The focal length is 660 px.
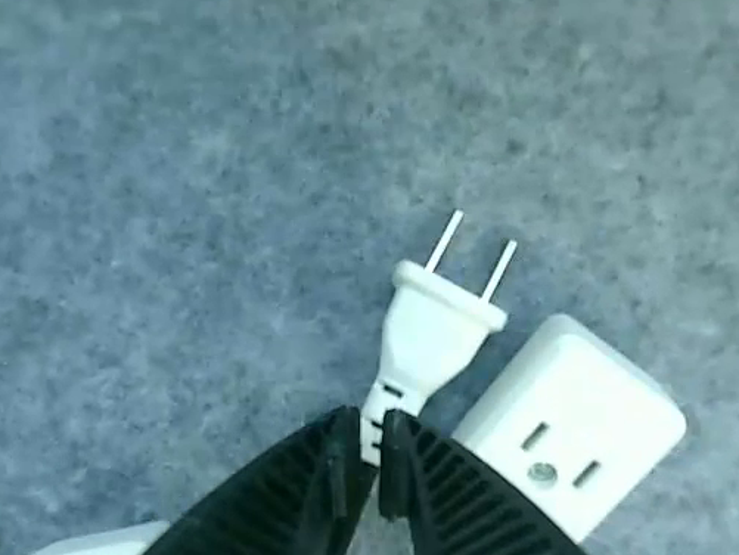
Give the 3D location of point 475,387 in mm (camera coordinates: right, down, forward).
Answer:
(23, 24, 140)

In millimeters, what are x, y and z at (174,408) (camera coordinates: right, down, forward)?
(-42, 29, 147)

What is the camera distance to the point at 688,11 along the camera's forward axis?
135 mm

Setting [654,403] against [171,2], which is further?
[171,2]

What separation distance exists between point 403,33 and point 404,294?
0.176ft

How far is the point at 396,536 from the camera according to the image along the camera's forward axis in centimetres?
14.5

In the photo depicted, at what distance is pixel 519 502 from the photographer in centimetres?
9.7

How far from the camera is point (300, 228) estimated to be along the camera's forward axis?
0.467 feet

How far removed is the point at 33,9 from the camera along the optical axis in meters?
0.144

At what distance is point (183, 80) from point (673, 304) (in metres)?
0.113

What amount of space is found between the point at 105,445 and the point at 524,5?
0.129 m

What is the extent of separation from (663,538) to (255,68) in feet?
0.435

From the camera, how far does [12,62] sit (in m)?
0.145

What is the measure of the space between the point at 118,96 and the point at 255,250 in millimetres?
42

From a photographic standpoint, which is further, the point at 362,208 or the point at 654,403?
the point at 362,208

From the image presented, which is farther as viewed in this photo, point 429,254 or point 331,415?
point 429,254

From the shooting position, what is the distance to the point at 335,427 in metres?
0.116

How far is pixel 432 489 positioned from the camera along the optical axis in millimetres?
102

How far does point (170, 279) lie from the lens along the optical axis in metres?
0.145

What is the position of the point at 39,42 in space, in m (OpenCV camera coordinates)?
(-0.068, -0.048, 0.145)
